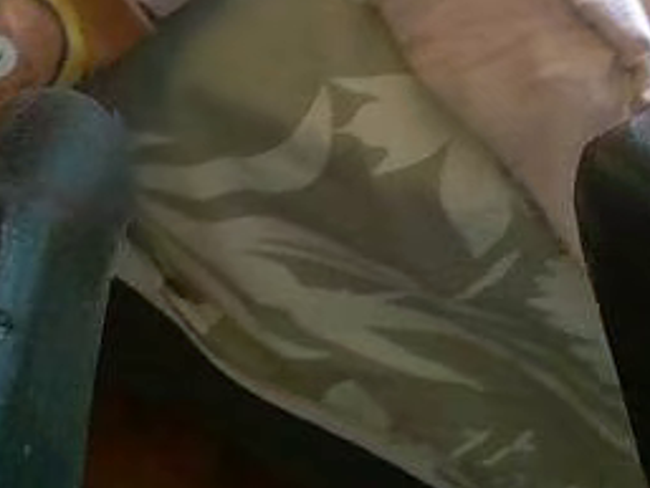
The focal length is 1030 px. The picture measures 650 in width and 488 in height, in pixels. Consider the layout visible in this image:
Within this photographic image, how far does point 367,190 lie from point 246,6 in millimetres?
79

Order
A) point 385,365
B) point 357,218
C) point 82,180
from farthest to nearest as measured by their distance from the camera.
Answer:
point 385,365
point 357,218
point 82,180

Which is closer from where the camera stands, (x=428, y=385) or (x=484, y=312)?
(x=484, y=312)

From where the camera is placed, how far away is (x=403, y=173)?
0.361 metres

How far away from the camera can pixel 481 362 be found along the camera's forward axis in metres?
0.424

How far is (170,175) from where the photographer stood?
407 mm

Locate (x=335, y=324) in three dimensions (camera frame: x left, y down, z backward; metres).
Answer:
(-0.003, 0.033, -0.441)

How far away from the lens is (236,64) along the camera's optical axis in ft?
1.200

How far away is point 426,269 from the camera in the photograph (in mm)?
391

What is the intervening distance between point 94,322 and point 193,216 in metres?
0.338

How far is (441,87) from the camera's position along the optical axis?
0.342 metres

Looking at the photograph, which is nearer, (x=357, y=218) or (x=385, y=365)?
(x=357, y=218)

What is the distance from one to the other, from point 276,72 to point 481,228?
0.091 meters

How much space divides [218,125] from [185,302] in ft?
0.446

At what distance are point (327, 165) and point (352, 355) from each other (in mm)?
111

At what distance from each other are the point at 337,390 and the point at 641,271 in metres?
0.394

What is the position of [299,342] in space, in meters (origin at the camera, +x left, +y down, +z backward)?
(0.012, 0.042, -0.456)

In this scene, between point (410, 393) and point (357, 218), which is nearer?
point (357, 218)

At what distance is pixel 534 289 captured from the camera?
1.218 feet

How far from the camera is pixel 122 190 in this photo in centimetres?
9.4

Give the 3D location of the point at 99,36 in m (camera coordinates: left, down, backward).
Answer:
(0.075, -0.068, -0.332)

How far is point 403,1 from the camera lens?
342 mm

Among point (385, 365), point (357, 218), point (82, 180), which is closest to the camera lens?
point (82, 180)
